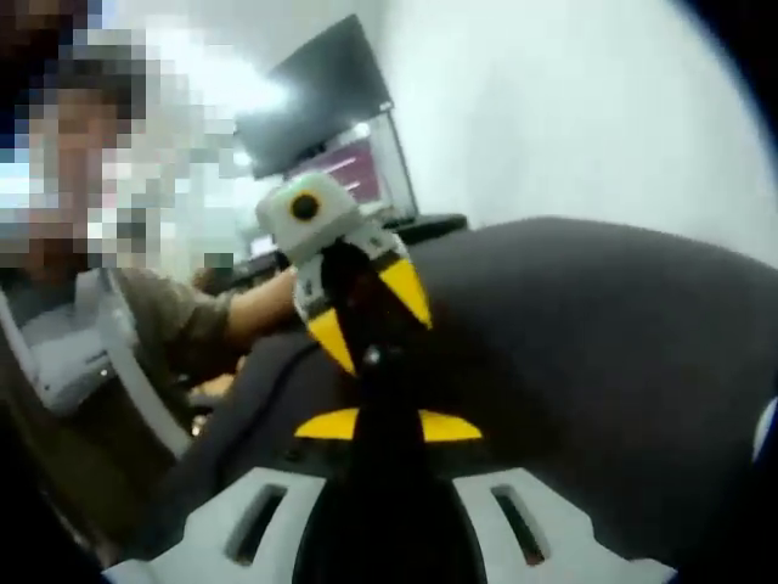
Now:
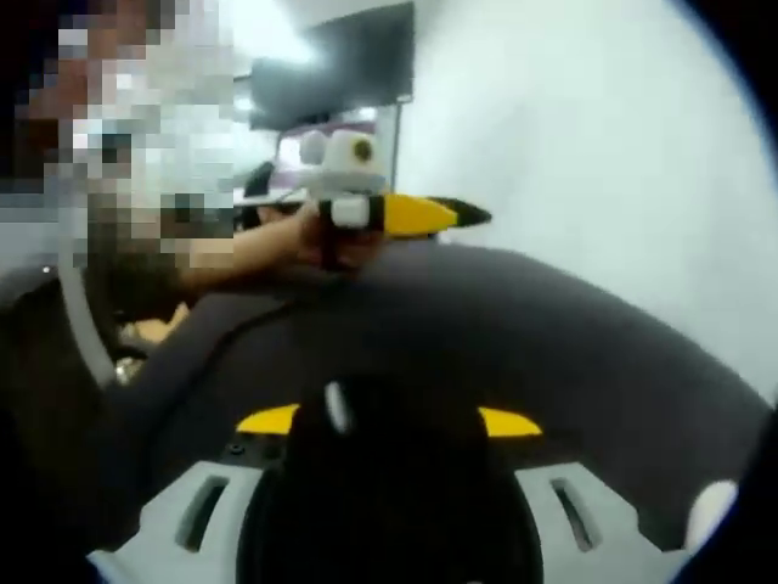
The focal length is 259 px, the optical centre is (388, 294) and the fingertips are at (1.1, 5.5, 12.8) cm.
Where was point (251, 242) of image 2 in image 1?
[277, 288]
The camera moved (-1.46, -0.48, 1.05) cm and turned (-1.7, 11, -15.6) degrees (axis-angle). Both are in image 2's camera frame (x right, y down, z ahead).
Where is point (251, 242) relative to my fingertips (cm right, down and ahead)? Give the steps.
Match in image 1: (277, 288)
Lens distortion: too large to triangulate
Depth: about 28.2 cm
Right of the camera: about -17.0 cm
Down from the camera: about -6.4 cm
Offset = (right, down, depth) - fingertips = (-17.0, -6.4, 28.2) - (1.1, 5.5, 12.8) = (-18.1, -11.9, 15.4) cm
Is that point where the fingertips would close? no
